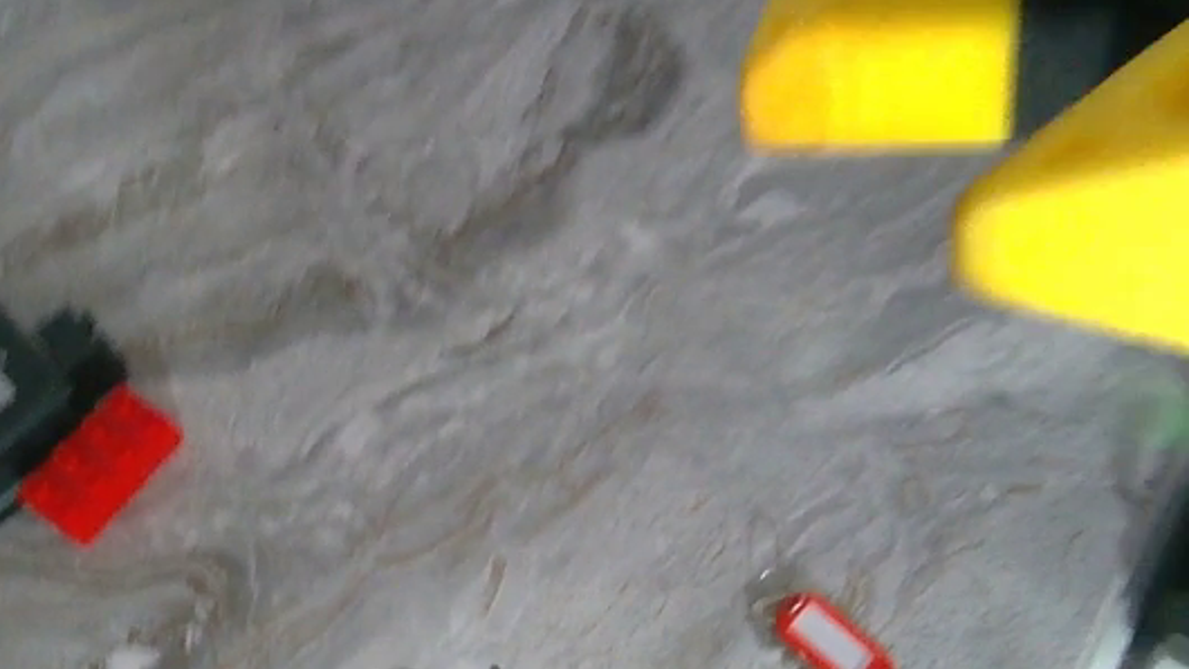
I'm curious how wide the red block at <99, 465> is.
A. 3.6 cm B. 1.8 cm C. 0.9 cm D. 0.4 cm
A

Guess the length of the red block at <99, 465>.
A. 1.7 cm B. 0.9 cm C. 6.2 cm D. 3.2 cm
C

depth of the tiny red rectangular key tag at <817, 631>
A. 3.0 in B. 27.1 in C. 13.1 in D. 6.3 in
C

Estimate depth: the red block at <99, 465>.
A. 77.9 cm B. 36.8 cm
B

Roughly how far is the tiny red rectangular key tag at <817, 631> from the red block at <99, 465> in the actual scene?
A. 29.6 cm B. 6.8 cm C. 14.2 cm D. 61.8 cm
A

